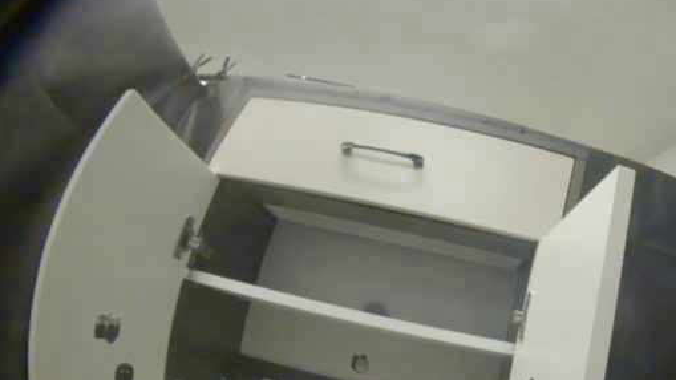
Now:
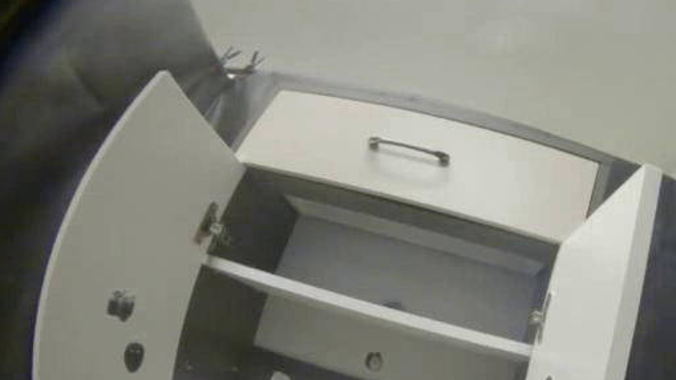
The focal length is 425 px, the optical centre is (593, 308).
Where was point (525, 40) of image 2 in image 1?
[497, 31]
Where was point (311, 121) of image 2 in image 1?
[283, 128]
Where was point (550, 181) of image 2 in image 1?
[526, 178]
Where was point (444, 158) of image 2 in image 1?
[418, 161]
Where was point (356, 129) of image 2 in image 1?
[329, 134]
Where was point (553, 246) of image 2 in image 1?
[530, 244]
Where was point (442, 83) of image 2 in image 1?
[416, 76]
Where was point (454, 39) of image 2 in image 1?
[426, 32]
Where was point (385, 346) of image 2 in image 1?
[370, 348]
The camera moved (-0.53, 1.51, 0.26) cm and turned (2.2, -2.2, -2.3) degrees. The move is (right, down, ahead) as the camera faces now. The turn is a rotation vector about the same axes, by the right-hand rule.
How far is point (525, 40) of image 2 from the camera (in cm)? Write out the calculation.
Same point in image 1: (497, 31)
Lens distortion: too large to triangulate
Depth ≈ 170.0 cm
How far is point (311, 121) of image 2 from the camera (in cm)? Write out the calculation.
Same point in image 1: (283, 128)
Lens distortion: too large to triangulate
Depth ≈ 43.9 cm
